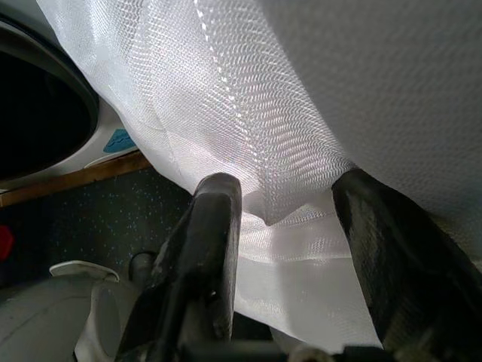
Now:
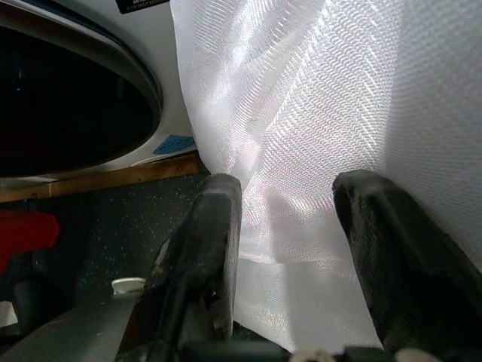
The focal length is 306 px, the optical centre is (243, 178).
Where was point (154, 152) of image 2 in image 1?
[104, 150]
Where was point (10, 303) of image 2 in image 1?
out of view
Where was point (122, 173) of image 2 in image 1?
[76, 176]
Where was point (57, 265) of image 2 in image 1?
[15, 275]
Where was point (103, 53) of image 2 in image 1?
[6, 42]
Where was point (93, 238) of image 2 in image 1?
[51, 243]
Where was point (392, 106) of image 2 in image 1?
moved
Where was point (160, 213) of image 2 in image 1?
[117, 211]
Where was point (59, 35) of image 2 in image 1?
out of view
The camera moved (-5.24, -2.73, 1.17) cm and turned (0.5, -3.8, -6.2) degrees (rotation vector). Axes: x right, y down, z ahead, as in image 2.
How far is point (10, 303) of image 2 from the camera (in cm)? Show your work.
In image 1: out of view, so can't triangulate
Depth by eye ~ 61.4 cm
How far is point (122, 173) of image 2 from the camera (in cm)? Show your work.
In image 1: (76, 176)
Lens distortion: small
With the camera's turn undone = (76, 176) rotated by (-0.5, 3.8, 6.2) degrees = (102, 162)
Parallax in x = 102 - 122 = -20 px
Pixels from centre = 102 - 243 = -141 px
Depth = (focal length * move right - pixels from centre * move ahead) / parallax = (306 * (-5.24) - (-141) * 1.17) / (-20) = (-1603.44 - (-164.97)) / (-20) = -1438.47 / (-20) = 71.9 cm
